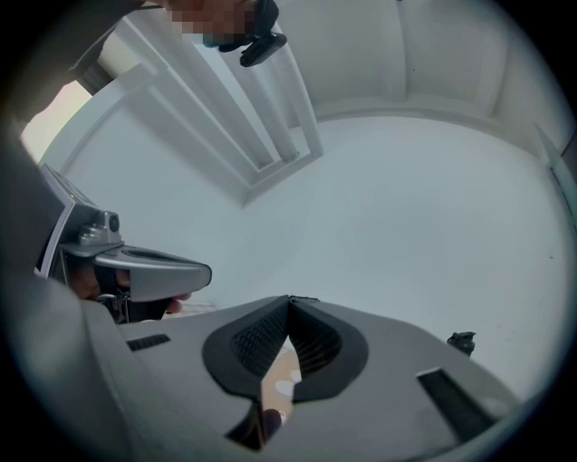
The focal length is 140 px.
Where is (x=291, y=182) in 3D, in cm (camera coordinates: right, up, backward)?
(1.7, 30.6, -83.4)

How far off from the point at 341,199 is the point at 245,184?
2.201 feet

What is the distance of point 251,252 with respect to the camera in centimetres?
76.6

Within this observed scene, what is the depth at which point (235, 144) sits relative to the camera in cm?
83.0

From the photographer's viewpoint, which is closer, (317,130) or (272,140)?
(317,130)

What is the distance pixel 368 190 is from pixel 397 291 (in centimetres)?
48.1

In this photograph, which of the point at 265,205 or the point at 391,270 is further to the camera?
the point at 265,205

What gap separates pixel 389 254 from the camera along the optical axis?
19.25 inches

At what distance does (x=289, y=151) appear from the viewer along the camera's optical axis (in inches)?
33.67

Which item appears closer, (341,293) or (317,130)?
(341,293)

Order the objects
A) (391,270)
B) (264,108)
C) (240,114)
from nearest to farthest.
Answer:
(391,270), (264,108), (240,114)

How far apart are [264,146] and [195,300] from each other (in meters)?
1.097

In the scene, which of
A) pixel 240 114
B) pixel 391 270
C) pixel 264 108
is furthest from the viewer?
pixel 240 114

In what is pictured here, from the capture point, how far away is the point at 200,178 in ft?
2.223

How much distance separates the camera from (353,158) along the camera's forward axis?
715mm

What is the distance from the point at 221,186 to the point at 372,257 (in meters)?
0.913

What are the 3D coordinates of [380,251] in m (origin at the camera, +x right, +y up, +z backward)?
(0.387, -0.086, -0.507)

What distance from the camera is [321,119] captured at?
99.4cm

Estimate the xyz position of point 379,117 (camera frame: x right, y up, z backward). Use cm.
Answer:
(70.9, 89.5, -76.4)

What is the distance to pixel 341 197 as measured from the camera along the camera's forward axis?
66.2cm

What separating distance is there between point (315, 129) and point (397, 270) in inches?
32.45

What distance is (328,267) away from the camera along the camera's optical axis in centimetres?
57.4

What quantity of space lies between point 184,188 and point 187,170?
0.335ft
